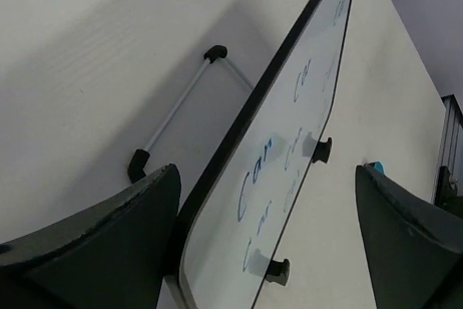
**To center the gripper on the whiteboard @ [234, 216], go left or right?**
I'm going with left.

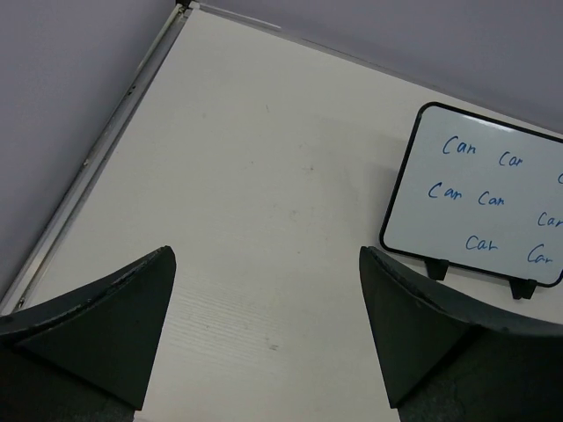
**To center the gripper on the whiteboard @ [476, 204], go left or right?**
I'm going with right.

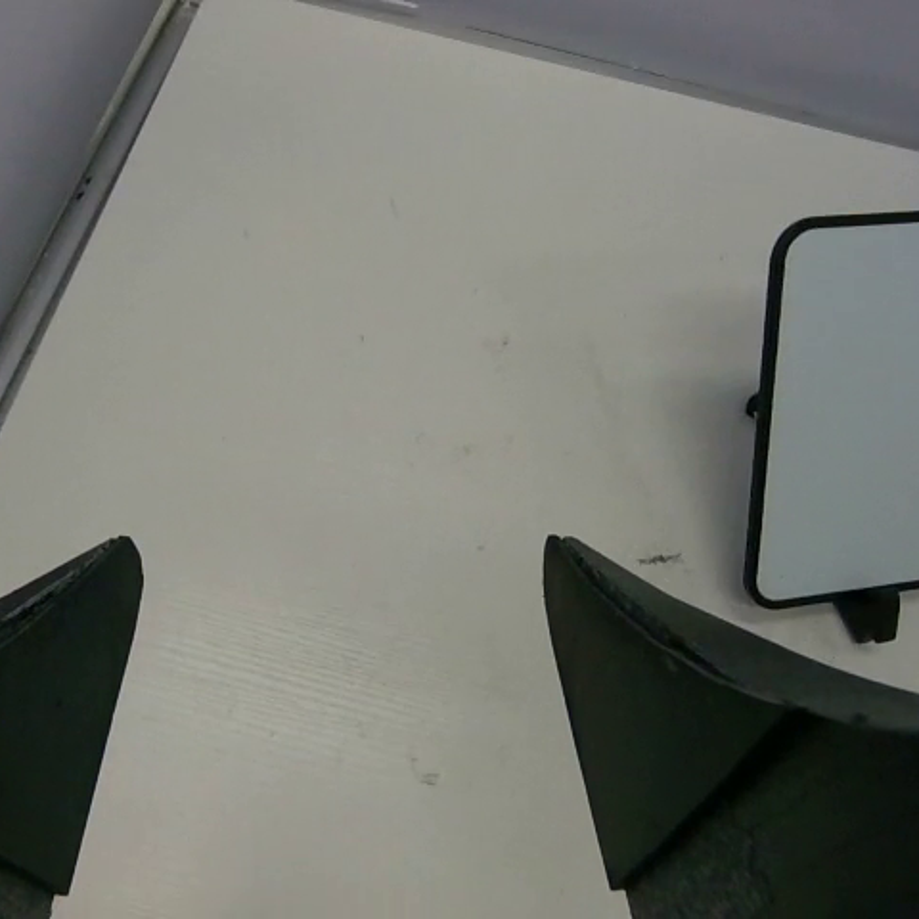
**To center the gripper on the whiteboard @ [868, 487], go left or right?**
I'm going with right.

